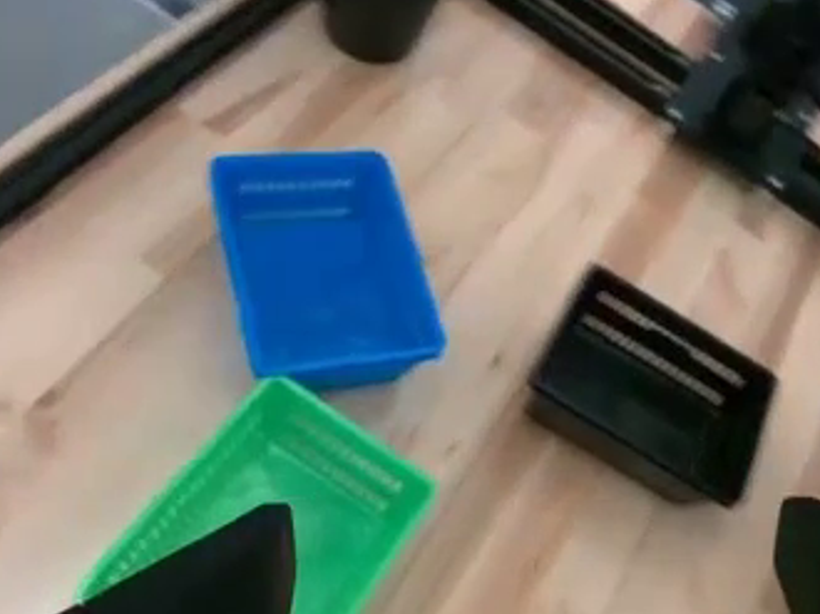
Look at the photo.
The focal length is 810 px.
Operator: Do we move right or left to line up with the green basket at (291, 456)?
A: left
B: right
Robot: A
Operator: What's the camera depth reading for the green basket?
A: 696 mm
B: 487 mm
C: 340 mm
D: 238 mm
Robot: B
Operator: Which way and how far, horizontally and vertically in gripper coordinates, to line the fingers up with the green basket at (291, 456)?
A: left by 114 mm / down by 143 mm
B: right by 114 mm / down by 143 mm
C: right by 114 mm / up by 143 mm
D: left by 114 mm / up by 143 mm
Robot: A
